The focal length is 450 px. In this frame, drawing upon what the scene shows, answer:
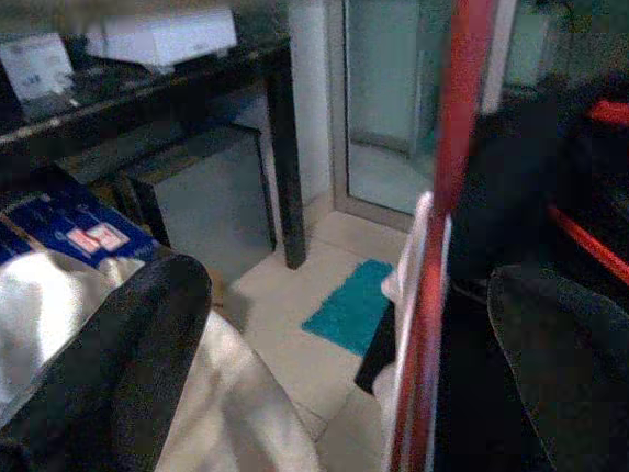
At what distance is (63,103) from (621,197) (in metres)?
0.757

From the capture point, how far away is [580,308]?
0.076 m

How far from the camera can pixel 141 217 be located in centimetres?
103.9

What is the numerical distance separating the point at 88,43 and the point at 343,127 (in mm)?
745

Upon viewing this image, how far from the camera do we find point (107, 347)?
0.066 meters

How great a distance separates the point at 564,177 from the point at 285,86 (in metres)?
0.910

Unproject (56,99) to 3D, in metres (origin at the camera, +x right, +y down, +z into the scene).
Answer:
(-0.415, -0.220, 0.704)

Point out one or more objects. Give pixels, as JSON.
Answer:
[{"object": "teal mat", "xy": [354, 302]}]

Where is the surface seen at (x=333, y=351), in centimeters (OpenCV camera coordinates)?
(4.3, 27.2, 105.2)

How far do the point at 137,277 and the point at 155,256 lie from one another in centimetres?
76.7

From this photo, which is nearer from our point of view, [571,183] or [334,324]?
[571,183]

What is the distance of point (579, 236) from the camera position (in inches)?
8.04

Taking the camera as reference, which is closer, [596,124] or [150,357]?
[150,357]

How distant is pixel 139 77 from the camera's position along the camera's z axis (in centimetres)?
77.5

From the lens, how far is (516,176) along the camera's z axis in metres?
0.210

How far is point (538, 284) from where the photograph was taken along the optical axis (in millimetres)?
88

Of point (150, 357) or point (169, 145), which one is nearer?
point (150, 357)

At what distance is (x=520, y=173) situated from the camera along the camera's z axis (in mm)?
209
